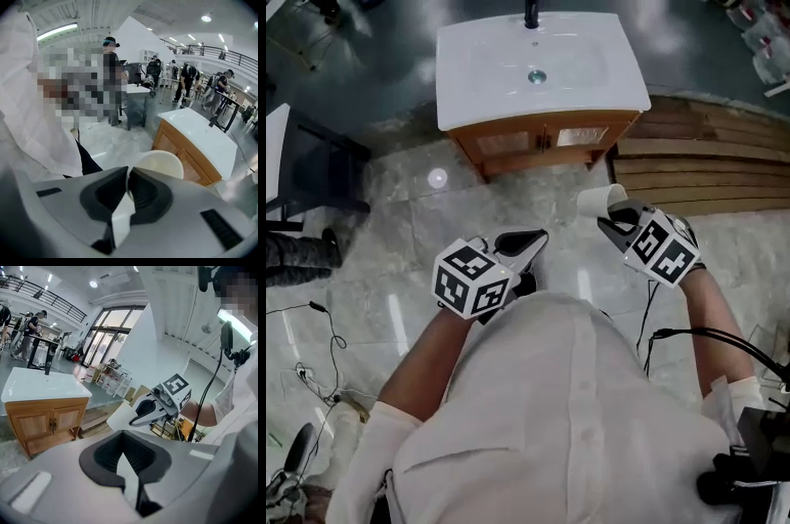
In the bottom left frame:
Question: Tell me how far into the scene the cup located at (120, 417) sits, measured from the camera.
A) 0.12 m
B) 0.07 m
C) 0.20 m
D) 0.04 m
Answer: C) 0.20 m

Question: Which one's nearer, the point at (113, 348) or the point at (96, 393)?
A) the point at (96, 393)
B) the point at (113, 348)
Answer: A) the point at (96, 393)

Question: Camera distance of the point at (161, 362)?
A) 2.15 m
B) 3.62 m
Answer: A) 2.15 m

Question: Identify the one closer to the camera: the point at (176, 361) or the point at (105, 361).
A) the point at (176, 361)
B) the point at (105, 361)
Answer: A) the point at (176, 361)

Question: Estimate the distance that separates the cup located at (120, 417) and the point at (96, 393).
A) 0.98 m
B) 6.18 m
C) 1.81 m
D) 3.34 m
Answer: C) 1.81 m

Question: which one is more distant the point at (160, 367) or the point at (139, 401)
A) the point at (160, 367)
B) the point at (139, 401)
Answer: A) the point at (160, 367)

Question: Measure how far the point at (160, 367) and the point at (105, 361) are from each other.
A) 2.41 m
B) 1.24 m
Answer: A) 2.41 m

Question: Give an estimate of the distance between the point at (139, 401) and the point at (161, 362).
A) 3.78 m
B) 2.38 m
Answer: B) 2.38 m

